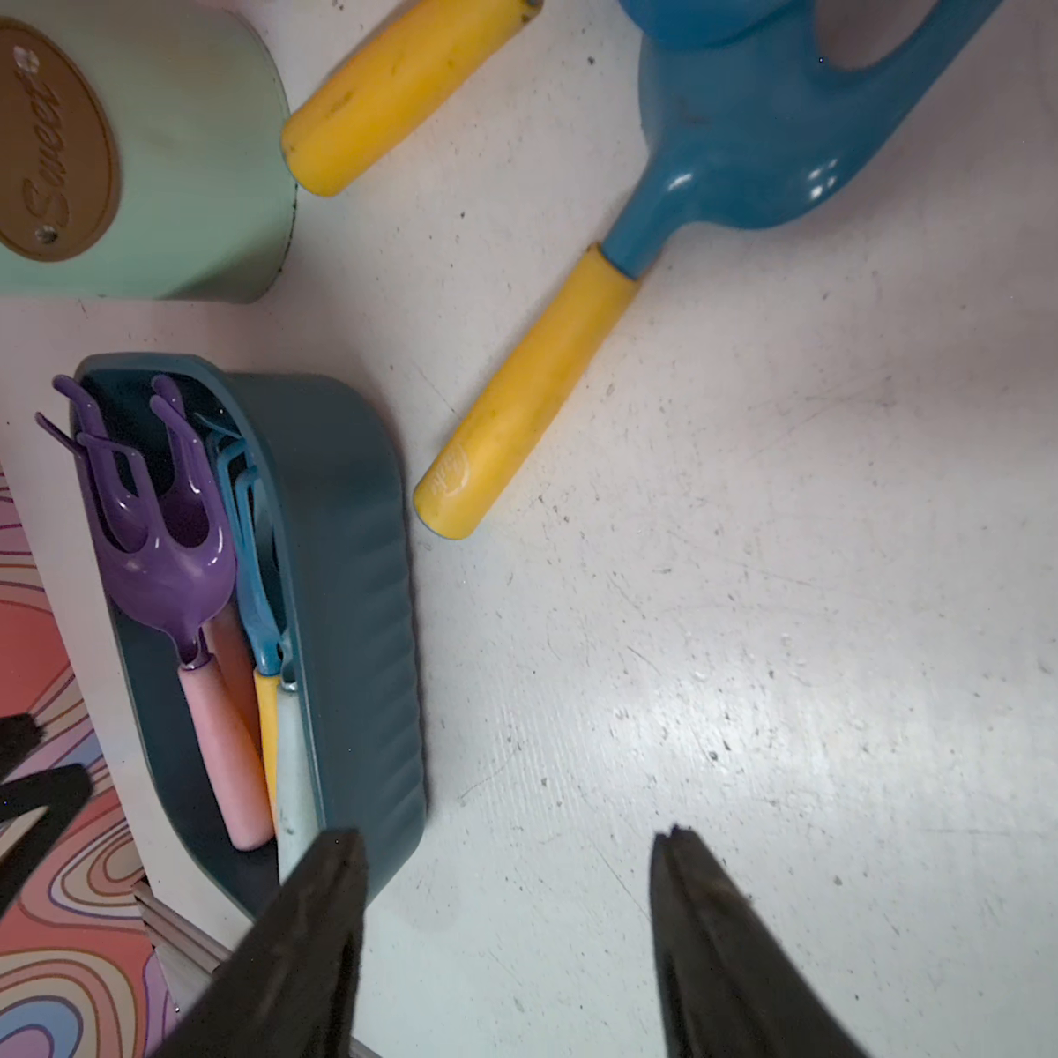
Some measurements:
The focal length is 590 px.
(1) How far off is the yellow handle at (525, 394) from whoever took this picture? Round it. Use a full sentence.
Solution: From the viewpoint of this photo, the yellow handle at (525, 394) is 7 in away.
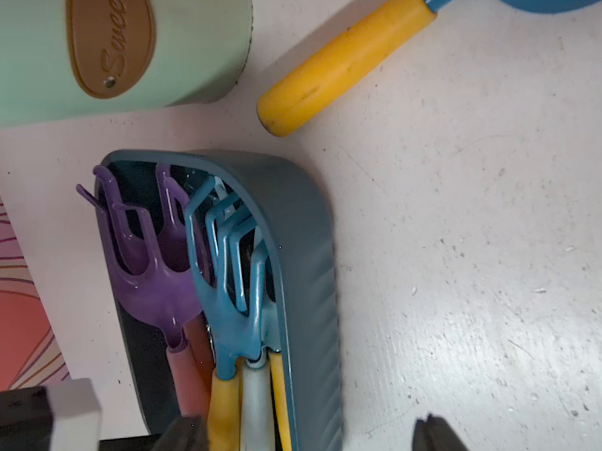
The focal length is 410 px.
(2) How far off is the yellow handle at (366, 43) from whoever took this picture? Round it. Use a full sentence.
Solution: From the viewpoint of this photo, the yellow handle at (366, 43) is 7 in away.
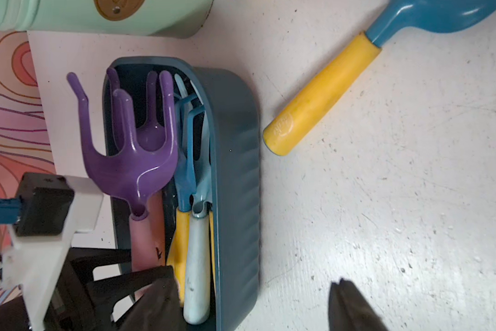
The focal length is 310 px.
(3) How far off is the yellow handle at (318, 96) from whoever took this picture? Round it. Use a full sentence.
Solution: From the viewpoint of this photo, the yellow handle at (318, 96) is 8 in away.
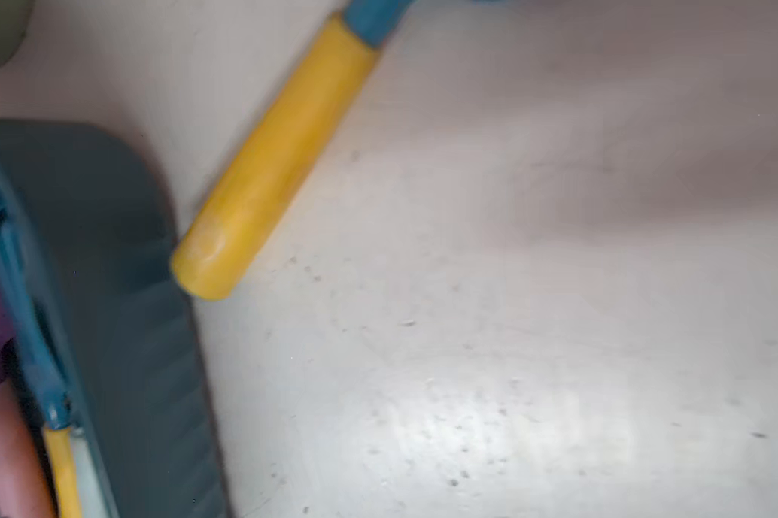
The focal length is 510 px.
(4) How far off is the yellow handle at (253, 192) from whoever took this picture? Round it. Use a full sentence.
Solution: From the viewpoint of this photo, the yellow handle at (253, 192) is 6 in away.
